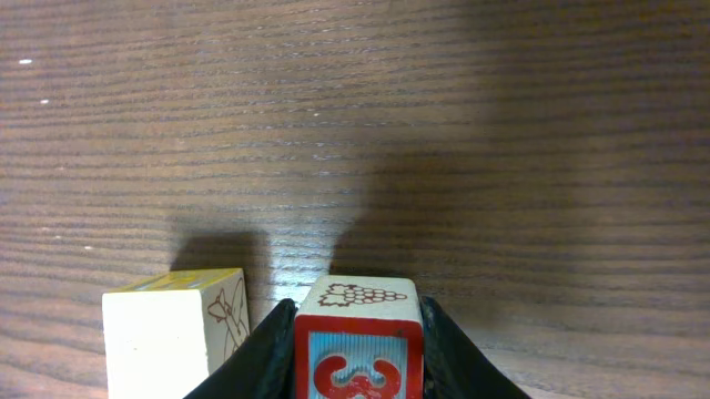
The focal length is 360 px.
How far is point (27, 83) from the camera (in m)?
0.137
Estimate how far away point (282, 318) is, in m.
0.080
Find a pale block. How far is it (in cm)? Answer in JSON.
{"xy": [175, 319], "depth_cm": 9.4}
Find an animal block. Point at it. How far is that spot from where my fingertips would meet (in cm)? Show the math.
Where the fingertips would meet: at (350, 329), depth ≈ 9.5 cm
Animal block: at (358, 316), depth ≈ 7.5 cm
Ahead = object depth - fingertip depth = 7.5 - 9.5 = -2.0 cm
Right of the fingertips ≈ 0.2 cm
Down from the fingertips ≈ -1.0 cm
Straight-line distance = √(ahead² + right² + down²) = √((-2.0)² + 0.2² + (-1.0)²) = 2.2 cm
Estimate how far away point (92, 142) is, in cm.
13.2
